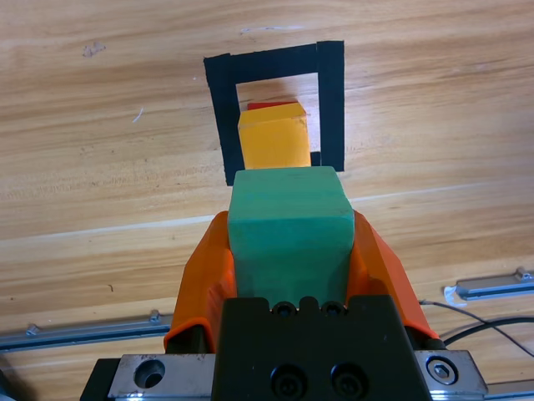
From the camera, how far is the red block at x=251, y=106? roughly 25.3 centimeters
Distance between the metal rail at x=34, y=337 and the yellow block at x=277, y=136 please roughly 34.8 centimeters
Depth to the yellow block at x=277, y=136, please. roughly 18.7 centimeters
